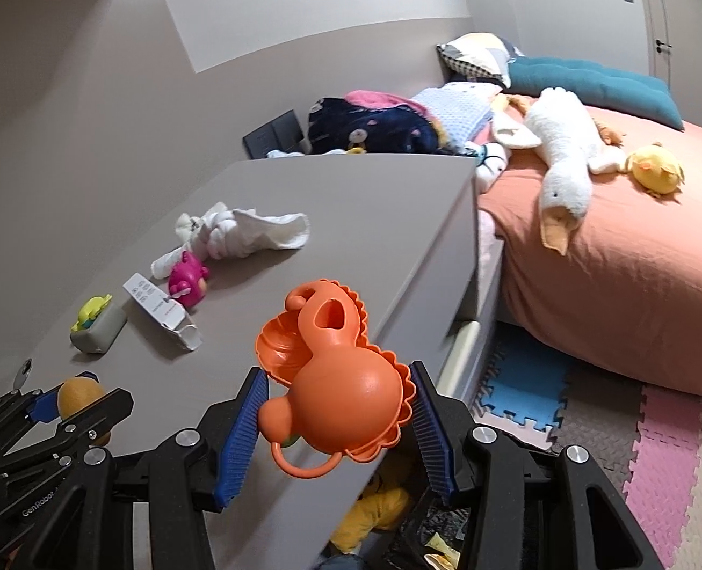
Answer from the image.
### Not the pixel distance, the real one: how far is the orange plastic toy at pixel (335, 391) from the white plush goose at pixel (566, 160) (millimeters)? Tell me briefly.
Approximately 899mm.

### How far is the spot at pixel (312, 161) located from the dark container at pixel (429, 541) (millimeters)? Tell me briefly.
Around 861mm.

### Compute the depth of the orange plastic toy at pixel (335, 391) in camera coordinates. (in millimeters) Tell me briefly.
About 94mm.

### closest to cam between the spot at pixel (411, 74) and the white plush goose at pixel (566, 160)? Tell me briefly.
It looks like the white plush goose at pixel (566, 160) is nearer.

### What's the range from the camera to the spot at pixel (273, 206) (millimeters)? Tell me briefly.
Depth: 413mm.

